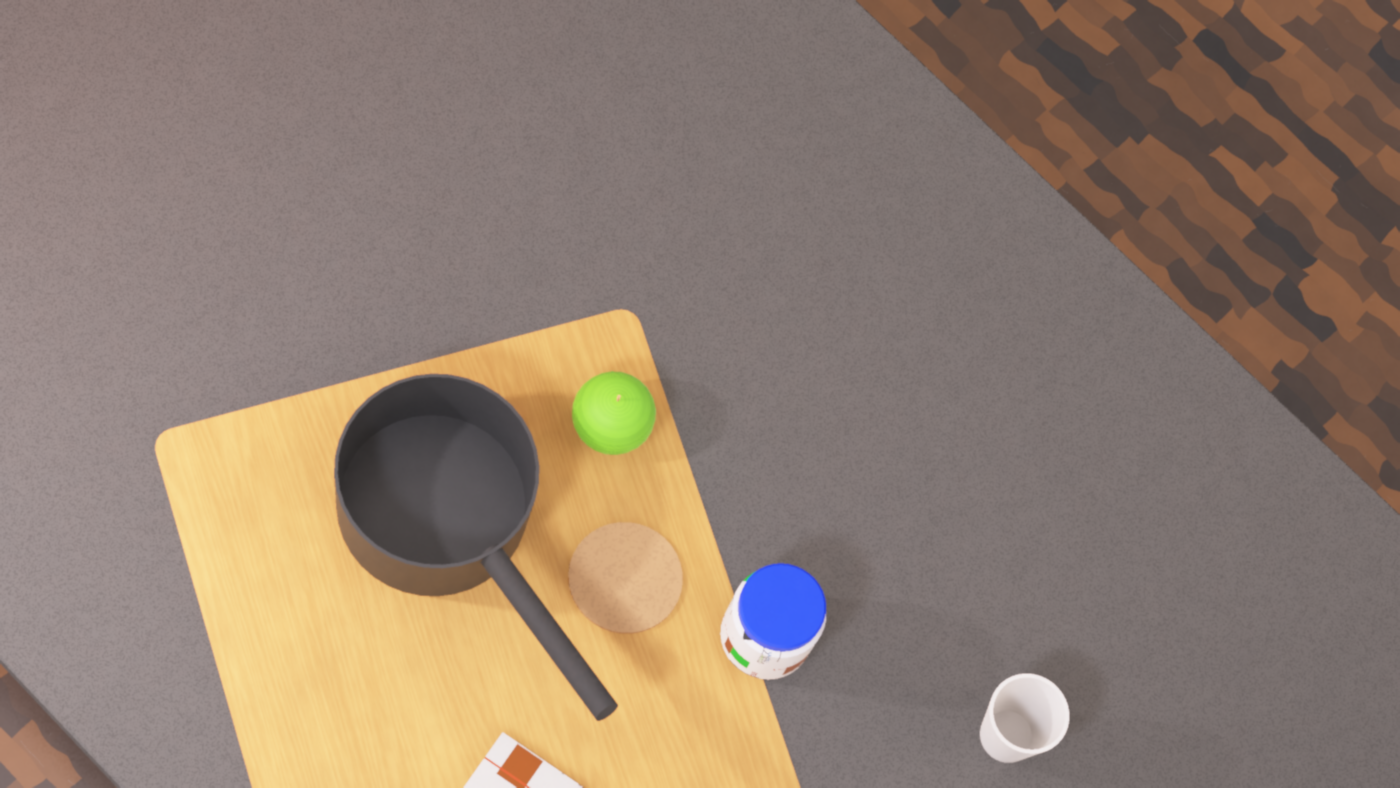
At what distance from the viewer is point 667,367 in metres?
2.552

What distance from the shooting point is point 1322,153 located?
11.474 feet

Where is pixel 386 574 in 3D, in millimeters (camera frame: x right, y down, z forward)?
(-263, 151, 2419)

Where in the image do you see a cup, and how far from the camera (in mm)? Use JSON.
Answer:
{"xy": [1024, 718], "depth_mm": 2480}

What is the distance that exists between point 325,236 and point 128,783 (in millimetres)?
513

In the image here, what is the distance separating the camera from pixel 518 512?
248.4 centimetres

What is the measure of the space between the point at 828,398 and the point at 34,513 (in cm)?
69.4

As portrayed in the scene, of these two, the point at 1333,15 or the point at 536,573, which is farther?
the point at 1333,15

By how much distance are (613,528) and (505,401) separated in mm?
157

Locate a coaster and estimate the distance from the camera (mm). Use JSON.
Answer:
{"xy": [625, 577], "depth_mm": 2476}

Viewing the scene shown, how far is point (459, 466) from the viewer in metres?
2.491

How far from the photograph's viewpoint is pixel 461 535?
2.470 meters

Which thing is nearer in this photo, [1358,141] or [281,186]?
[281,186]

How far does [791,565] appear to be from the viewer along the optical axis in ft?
7.874

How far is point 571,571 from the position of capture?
2.472m

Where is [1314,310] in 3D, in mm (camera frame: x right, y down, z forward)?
(729, -99, 3425)

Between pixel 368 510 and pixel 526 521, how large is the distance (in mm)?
153

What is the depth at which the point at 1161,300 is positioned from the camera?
263.5 cm

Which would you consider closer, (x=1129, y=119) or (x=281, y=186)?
(x=281, y=186)
